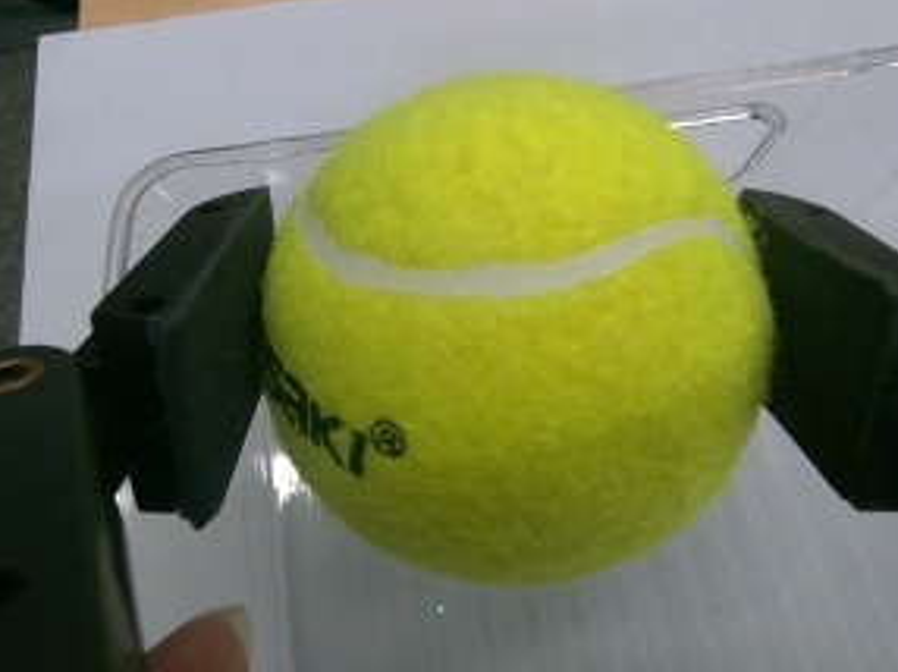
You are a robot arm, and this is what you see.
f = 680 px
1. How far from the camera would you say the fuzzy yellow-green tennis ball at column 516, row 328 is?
3.0 inches
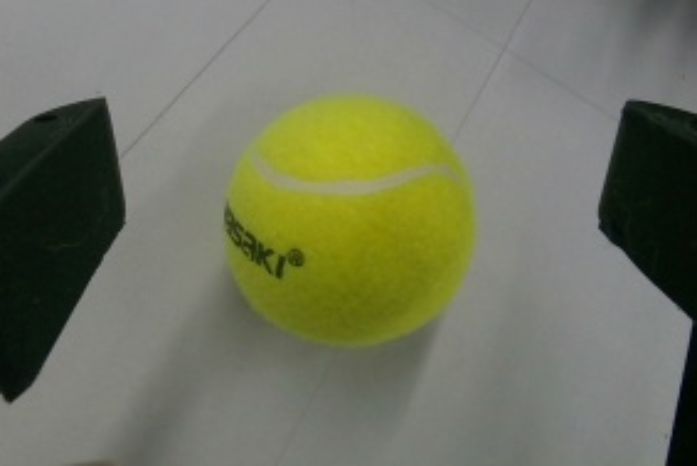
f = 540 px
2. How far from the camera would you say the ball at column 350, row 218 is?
4.6 inches
